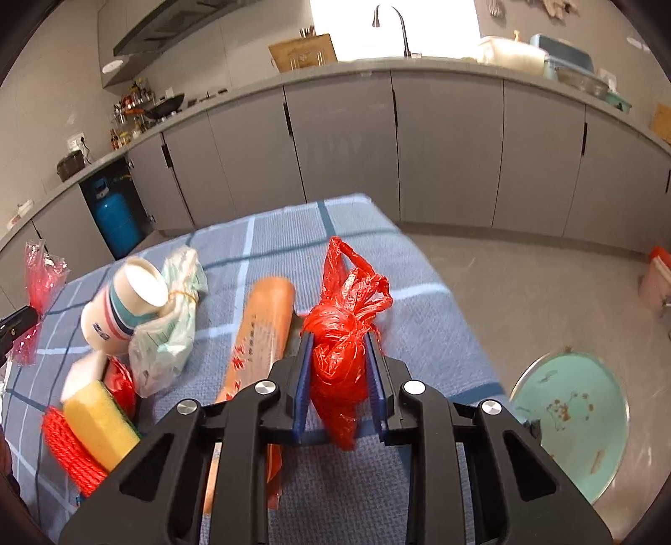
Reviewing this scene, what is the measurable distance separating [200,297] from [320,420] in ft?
0.608

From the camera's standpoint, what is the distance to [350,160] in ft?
3.257

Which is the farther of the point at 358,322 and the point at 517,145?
the point at 517,145

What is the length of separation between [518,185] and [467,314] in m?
0.594

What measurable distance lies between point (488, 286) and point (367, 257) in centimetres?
81.0

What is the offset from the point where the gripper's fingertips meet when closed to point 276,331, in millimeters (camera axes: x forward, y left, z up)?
(21, 37, 3)

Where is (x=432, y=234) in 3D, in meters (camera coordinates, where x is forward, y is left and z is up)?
(1.131, -0.447, 0.190)

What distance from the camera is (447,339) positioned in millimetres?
177

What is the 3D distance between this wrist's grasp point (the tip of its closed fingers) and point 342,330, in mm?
9

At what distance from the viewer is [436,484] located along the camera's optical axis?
39mm

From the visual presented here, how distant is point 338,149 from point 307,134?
0.473ft

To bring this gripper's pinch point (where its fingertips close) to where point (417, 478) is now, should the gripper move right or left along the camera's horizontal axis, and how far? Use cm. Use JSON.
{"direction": "right", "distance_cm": 1.8}

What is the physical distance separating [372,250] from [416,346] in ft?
0.409

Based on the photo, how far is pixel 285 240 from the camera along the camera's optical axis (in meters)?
0.315

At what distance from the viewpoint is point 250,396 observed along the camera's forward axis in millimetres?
71

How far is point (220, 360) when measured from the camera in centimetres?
19.1

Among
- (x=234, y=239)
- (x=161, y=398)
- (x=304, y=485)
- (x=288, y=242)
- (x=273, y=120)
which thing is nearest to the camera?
(x=304, y=485)

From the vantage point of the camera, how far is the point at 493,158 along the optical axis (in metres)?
0.803

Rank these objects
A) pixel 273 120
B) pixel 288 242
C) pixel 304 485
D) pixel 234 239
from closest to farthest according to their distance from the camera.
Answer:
pixel 304 485, pixel 288 242, pixel 234 239, pixel 273 120

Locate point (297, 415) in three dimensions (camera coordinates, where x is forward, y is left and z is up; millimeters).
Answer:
(70, 12, -42)

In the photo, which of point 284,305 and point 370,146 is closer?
point 284,305

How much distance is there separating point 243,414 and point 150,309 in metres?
0.172

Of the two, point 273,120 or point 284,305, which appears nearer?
point 284,305

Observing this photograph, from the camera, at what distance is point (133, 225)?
1.460 m

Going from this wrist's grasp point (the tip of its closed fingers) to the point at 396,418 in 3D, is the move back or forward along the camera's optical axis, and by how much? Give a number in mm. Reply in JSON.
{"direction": "back", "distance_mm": 62}

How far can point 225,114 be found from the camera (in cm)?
95.0

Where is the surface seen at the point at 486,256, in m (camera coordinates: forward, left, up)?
(0.982, -0.650, 0.081)
